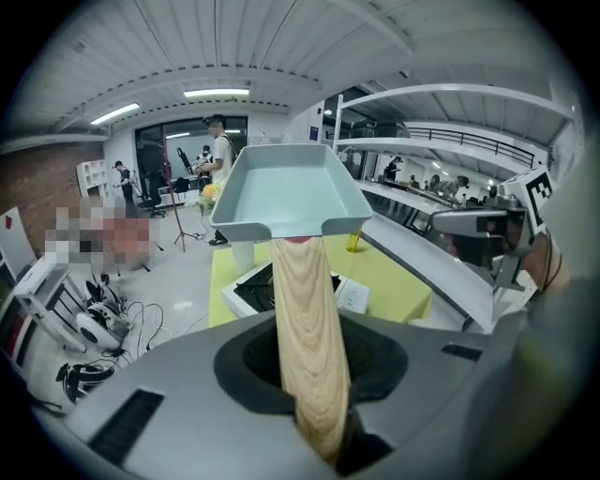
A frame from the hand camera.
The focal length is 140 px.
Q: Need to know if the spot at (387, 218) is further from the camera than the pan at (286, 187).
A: Yes.
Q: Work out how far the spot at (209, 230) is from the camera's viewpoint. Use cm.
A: 232.6 centimetres.
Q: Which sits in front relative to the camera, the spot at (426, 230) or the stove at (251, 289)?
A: The stove at (251, 289).
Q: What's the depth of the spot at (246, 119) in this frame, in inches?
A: 130.1 inches.
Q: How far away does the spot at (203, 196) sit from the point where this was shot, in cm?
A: 33.8 centimetres.
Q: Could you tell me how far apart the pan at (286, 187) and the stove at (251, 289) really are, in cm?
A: 26.8 centimetres.
